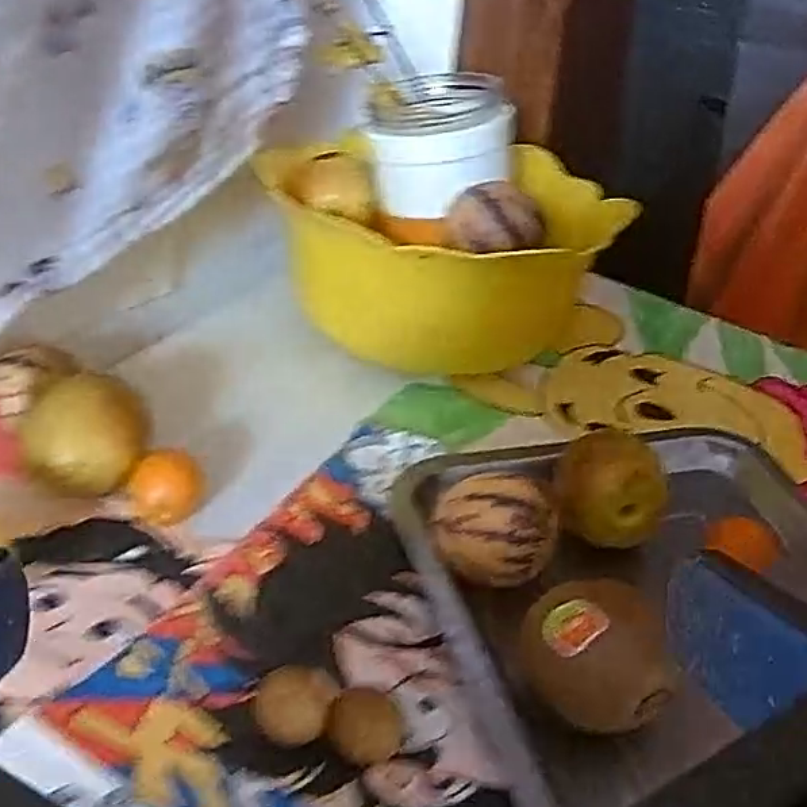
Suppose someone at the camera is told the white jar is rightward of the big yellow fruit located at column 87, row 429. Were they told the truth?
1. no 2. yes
2
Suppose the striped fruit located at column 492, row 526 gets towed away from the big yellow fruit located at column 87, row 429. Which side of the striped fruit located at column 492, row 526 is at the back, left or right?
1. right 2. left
2
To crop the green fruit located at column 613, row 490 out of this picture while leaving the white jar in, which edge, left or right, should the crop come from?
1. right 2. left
1
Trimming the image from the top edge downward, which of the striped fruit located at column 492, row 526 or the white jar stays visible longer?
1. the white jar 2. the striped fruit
2
